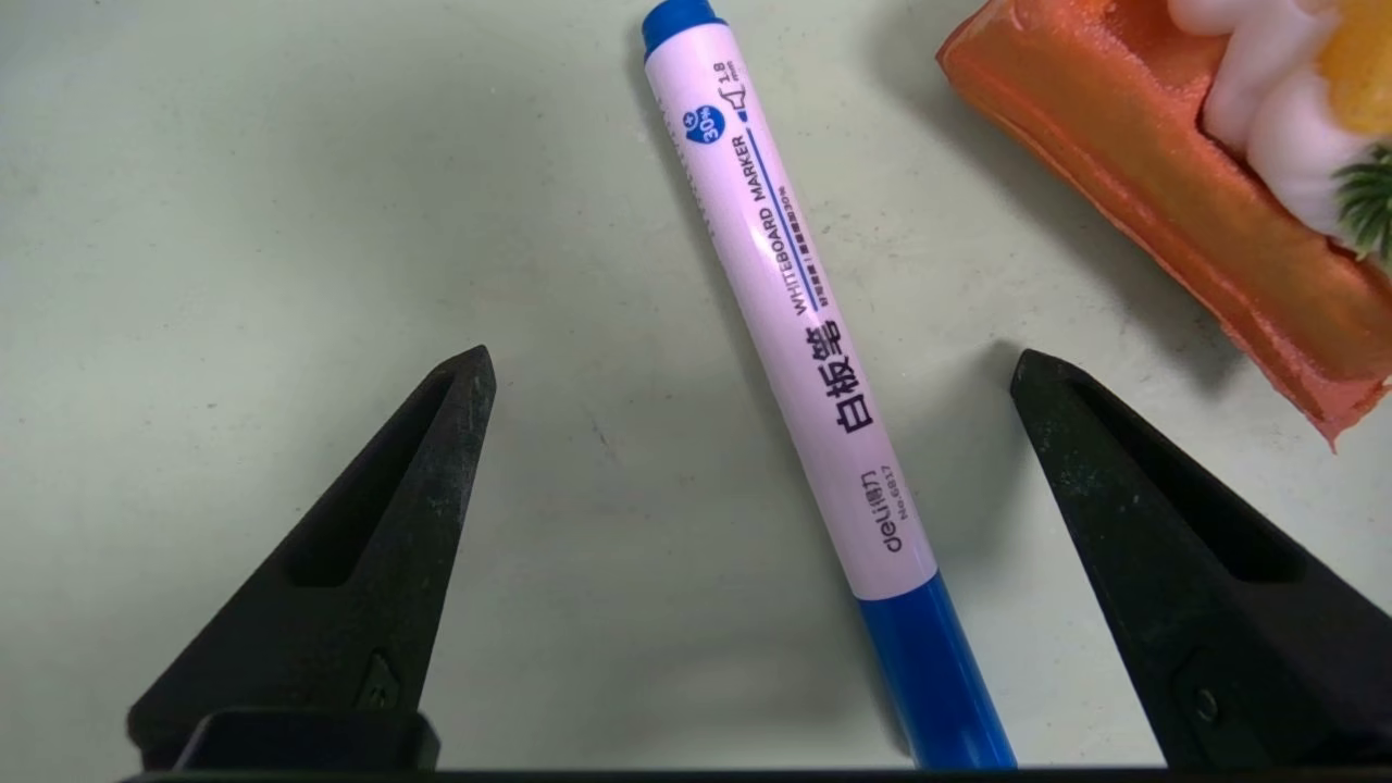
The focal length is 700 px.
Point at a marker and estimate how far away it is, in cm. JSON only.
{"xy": [698, 74], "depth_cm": 11.4}
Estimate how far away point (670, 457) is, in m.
0.134
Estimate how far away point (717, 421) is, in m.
0.133
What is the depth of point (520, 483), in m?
0.137
